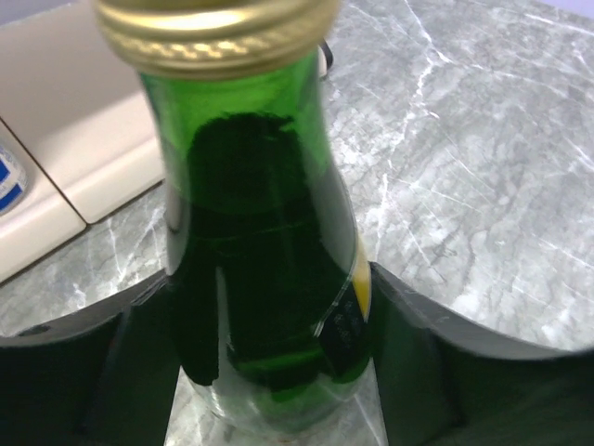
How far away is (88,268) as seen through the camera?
0.724 feet

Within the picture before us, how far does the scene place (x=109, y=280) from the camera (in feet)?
0.708

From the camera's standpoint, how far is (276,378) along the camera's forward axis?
102 mm

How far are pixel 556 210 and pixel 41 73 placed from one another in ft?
1.347

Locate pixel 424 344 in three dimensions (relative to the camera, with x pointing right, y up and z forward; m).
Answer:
(0.029, -0.026, 0.080)

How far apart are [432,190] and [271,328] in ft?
0.637

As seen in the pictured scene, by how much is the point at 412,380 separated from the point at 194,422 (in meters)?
0.126

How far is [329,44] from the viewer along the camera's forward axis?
1.206ft

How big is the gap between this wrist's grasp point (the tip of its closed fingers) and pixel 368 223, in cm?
10.4

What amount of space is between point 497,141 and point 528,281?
0.121 metres

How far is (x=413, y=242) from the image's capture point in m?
0.228

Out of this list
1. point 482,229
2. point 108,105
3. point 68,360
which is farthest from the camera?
point 108,105

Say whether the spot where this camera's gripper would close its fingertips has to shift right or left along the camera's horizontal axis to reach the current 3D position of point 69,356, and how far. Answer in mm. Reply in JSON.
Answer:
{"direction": "left", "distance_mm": 35}

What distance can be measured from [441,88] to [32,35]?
14.97 inches

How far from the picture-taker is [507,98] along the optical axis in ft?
1.020

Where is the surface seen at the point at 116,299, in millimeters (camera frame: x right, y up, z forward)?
(-49, -20, 98)

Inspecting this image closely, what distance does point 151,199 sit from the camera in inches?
9.92

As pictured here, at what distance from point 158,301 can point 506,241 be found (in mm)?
212

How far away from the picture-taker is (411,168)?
0.264 meters

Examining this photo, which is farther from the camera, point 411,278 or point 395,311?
point 411,278

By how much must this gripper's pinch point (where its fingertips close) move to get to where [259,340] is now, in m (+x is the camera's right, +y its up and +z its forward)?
(-0.004, -0.013, -0.054)

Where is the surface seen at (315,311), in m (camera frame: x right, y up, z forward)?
(0.005, -0.023, 0.098)

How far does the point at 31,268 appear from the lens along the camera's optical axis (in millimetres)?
221

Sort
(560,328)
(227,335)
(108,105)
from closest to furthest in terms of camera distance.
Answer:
(227,335) → (560,328) → (108,105)

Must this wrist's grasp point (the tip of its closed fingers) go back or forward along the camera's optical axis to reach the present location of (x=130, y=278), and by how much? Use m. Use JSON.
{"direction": "forward", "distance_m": 0.067}

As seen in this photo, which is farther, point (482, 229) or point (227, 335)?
point (482, 229)

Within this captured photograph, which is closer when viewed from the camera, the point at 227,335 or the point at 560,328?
the point at 227,335
